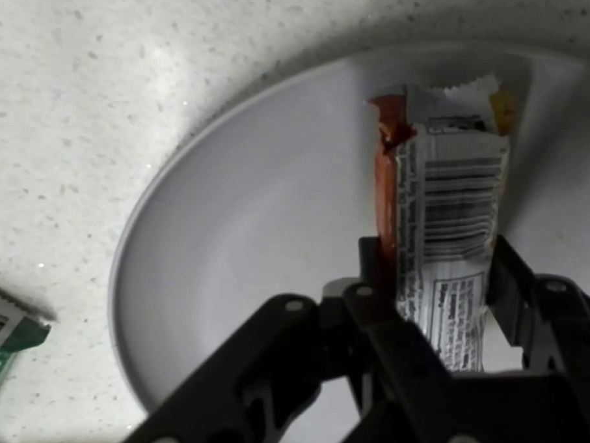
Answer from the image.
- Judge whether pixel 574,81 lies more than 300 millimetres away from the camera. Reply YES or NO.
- NO
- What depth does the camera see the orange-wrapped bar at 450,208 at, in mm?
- 137 millimetres
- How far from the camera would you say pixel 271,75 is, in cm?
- 16.3 centimetres
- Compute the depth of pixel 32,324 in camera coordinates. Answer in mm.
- 222 millimetres
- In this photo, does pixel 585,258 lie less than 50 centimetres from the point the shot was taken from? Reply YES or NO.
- YES
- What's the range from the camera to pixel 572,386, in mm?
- 78 millimetres
